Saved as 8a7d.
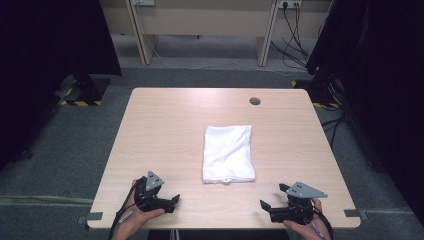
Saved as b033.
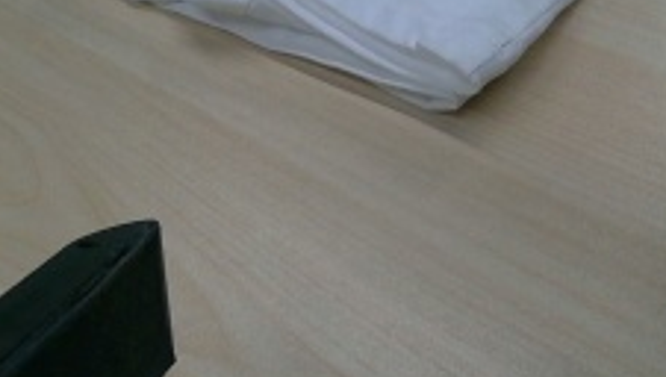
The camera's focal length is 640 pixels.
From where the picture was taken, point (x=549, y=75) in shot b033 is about 17.5 cm away.
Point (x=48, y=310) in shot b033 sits 6.9 cm from the camera.
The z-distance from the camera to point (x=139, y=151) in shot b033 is 18.1 cm.
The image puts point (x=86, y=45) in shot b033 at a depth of 21.7 cm.
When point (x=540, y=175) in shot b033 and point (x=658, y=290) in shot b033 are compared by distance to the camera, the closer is point (x=658, y=290) in shot b033.
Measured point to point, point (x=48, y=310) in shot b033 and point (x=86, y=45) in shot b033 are 16.8 cm apart.
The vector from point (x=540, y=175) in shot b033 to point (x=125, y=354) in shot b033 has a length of 10.8 cm.
